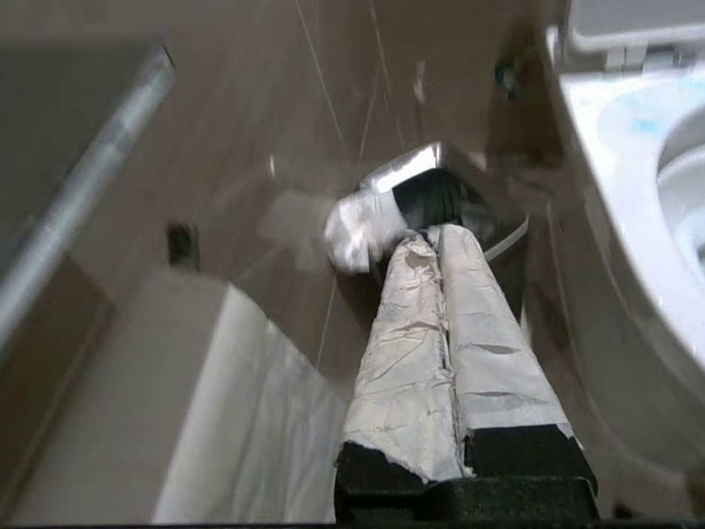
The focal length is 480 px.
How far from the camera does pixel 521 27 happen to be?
832 millimetres

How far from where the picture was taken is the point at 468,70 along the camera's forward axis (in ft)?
3.01

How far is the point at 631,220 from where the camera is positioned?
392 mm

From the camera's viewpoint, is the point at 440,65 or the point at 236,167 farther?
the point at 440,65

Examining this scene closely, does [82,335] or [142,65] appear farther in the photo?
[82,335]

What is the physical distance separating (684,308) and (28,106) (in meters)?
0.40

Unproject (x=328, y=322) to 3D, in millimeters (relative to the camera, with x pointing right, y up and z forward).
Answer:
(-28, -73, 594)

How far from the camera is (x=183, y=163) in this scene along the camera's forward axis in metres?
0.32

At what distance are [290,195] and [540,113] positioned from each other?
69.2 centimetres

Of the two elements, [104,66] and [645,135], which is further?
[645,135]

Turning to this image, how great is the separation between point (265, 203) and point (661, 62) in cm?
44.0

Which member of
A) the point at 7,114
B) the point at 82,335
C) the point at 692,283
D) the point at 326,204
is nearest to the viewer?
the point at 7,114

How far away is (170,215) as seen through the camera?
0.31 meters

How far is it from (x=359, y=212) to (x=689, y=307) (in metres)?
0.40

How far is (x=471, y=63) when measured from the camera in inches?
35.59

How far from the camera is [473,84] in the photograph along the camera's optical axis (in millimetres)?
940

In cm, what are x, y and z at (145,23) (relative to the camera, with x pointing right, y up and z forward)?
(-11.9, 13.9, 28.5)

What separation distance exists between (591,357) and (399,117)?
2.071 feet

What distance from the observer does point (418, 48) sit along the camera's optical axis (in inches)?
35.54

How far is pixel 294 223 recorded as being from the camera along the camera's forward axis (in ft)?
1.63

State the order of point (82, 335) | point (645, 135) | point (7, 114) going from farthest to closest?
point (645, 135) → point (82, 335) → point (7, 114)

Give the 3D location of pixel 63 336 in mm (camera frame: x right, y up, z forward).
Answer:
(-135, -34, 234)

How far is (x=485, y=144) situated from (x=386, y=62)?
0.29 m
